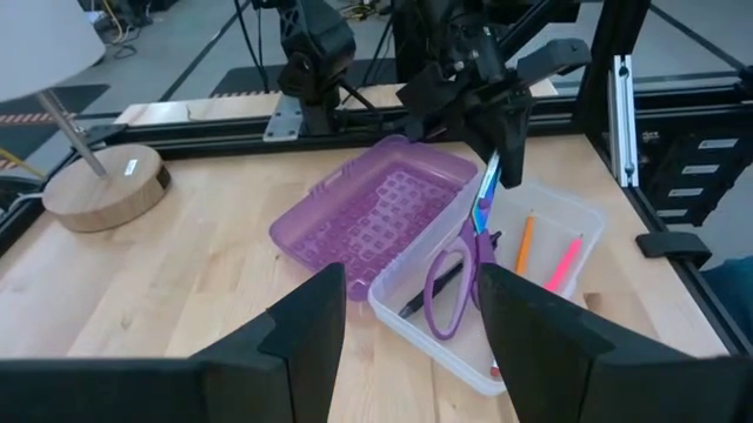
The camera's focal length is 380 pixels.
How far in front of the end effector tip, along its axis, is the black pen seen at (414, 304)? ~0.19 meters
